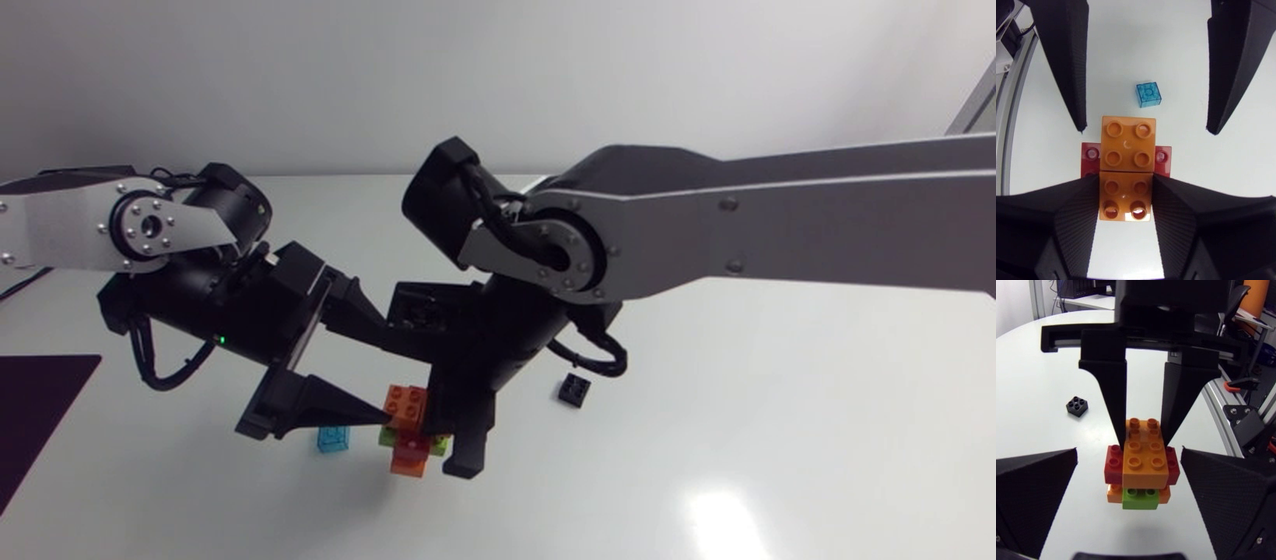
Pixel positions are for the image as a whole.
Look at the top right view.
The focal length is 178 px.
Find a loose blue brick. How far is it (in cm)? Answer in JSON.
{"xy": [1149, 92], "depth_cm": 25.6}
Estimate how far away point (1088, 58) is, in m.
0.298
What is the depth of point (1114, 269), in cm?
19.3
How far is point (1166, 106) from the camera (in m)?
0.271
